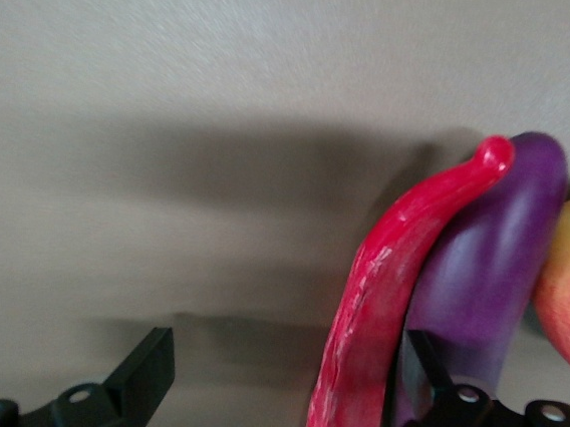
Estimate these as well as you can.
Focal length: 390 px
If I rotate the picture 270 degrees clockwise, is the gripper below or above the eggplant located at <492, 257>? Below
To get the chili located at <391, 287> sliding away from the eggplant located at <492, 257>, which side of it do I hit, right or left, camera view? Right
